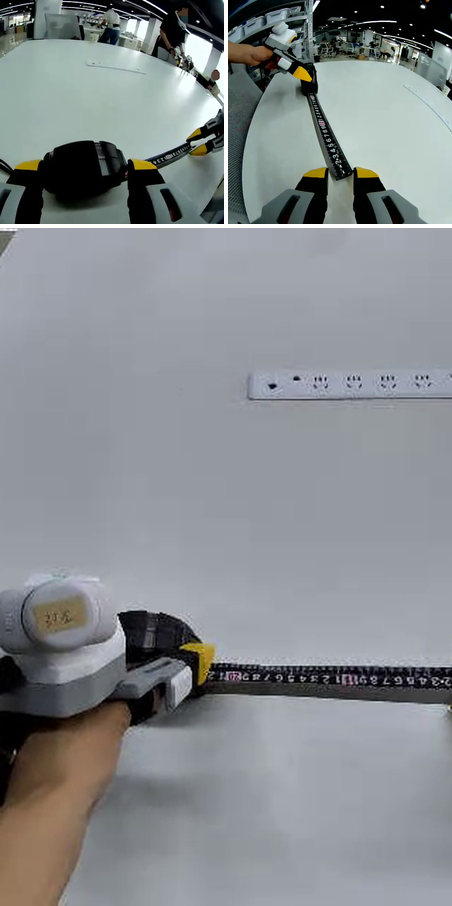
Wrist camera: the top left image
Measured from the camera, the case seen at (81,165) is 0.07 m away.
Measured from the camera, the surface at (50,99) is 0.23 m away.
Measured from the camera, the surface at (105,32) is 2.15 m away.
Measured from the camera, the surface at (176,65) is 1.33 m away.
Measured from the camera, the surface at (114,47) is 0.90 m away.
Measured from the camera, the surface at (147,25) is 4.52 m away.
